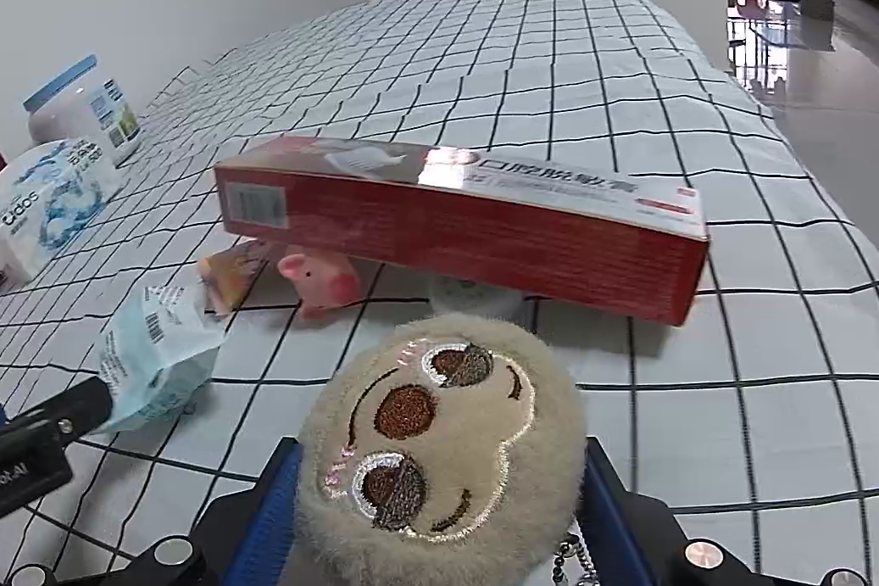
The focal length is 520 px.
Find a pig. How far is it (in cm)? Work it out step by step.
Position in the image: (324, 277)
Endpoints: (307, 249), (334, 308)
Size in pixels = √((334 - 307)² + (308 - 249)²) = 65 px
Actual size ≈ 2.9 cm
Depth = focal length · actual size / size in pixels = 520 · 2.9 / 65 = 23.2 cm
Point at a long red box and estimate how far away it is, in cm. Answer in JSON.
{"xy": [541, 227], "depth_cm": 17.3}
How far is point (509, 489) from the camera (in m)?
0.096
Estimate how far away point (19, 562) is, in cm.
17.9
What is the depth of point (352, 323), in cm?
23.4
